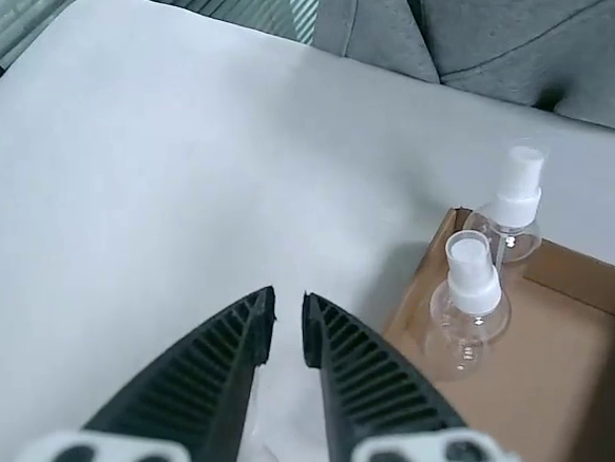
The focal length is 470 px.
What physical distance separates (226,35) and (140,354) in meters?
0.345

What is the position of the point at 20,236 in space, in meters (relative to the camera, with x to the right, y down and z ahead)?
(-0.259, 0.005, 0.432)

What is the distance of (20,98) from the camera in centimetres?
52.0

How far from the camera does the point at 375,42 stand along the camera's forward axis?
453 mm

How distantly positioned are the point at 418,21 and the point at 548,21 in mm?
105

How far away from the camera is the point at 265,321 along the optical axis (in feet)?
0.397

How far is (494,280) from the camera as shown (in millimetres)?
240

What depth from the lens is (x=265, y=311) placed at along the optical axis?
120 millimetres

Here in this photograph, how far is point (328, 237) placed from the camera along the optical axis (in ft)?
1.273

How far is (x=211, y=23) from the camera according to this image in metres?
0.529

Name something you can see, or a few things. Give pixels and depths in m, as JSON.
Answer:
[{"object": "box", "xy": [555, 352], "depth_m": 0.320}]

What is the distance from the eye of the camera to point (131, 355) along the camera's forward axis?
361 millimetres

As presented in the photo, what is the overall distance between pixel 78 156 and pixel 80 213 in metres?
0.068

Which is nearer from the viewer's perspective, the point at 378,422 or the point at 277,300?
the point at 378,422

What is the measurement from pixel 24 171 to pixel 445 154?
15.77 inches

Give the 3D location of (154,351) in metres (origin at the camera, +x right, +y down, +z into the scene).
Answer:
(-0.116, 0.091, 0.360)

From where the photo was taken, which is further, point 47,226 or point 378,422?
point 47,226

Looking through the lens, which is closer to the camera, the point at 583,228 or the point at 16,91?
the point at 583,228
